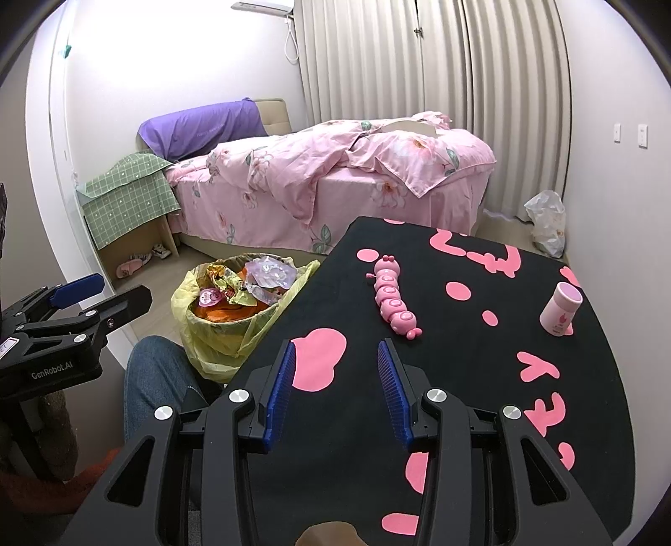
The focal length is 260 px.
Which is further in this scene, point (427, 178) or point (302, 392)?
point (427, 178)

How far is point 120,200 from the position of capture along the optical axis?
116.4 cm

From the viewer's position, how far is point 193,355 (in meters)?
0.358

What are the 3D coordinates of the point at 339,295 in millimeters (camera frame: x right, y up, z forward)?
(4, -18, 367)

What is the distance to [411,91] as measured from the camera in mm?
1830

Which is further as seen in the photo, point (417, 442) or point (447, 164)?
point (447, 164)

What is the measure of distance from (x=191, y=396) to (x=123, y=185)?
1.597m

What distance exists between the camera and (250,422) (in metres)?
0.067

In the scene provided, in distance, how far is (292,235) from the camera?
3.039 ft

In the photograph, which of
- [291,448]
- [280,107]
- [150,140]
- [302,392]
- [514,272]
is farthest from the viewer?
[280,107]

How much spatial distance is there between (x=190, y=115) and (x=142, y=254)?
1185mm

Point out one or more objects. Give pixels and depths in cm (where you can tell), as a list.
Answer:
- pink caterpillar toy (394, 298): 32.0 cm
- pink cup (560, 309)
- black tablecloth (482, 399): 22.2 cm

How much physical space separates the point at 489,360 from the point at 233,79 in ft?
9.133

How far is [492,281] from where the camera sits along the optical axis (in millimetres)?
386

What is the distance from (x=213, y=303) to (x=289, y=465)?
297 millimetres

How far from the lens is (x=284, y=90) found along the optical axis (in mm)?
2262

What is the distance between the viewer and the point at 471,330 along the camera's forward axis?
0.996 feet

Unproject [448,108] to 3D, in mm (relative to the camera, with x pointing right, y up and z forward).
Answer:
(967, 1481, 1707)
